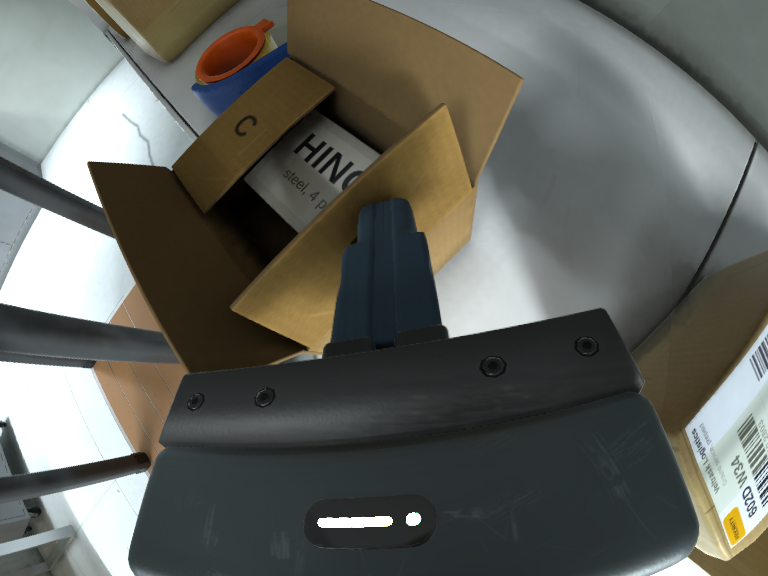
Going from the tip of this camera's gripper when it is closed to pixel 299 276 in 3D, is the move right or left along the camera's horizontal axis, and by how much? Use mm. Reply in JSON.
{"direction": "left", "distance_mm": 38}

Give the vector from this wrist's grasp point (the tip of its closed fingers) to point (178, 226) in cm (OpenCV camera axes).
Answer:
(-12.3, -1.2, 3.7)

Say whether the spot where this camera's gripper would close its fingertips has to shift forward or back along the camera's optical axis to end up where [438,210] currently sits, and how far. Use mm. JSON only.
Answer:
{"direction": "forward", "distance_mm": 28}

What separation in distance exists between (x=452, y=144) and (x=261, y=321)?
0.114 m

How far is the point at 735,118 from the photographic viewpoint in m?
0.250

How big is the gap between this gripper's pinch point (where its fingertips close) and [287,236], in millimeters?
176

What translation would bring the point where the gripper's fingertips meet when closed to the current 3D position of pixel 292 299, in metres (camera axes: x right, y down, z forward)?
(-0.042, 0.029, 0.002)

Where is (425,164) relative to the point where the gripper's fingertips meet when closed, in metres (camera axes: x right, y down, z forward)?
(0.015, -0.029, 0.000)

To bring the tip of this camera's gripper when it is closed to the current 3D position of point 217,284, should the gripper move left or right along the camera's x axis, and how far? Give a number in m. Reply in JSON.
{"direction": "left", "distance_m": 0.089}

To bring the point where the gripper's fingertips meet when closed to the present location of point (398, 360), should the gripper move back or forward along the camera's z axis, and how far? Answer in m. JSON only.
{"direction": "back", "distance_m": 0.085}

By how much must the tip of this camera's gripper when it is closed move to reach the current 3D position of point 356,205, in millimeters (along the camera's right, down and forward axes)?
(-14, -8, -9)

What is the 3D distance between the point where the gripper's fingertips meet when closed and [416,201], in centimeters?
2.3

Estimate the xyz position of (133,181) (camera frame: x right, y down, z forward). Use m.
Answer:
(-0.160, -0.068, 0.189)

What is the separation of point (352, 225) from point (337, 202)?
1.5 cm

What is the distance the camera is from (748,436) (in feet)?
0.326

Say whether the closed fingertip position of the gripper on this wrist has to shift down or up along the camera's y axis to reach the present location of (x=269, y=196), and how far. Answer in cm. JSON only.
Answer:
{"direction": "up", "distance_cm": 4.4}

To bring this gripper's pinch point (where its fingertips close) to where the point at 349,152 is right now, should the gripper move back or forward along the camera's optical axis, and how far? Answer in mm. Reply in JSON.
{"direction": "forward", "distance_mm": 101}

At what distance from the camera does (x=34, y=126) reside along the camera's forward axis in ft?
4.435

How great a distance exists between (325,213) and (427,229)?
66 mm

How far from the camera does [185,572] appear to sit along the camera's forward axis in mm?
40
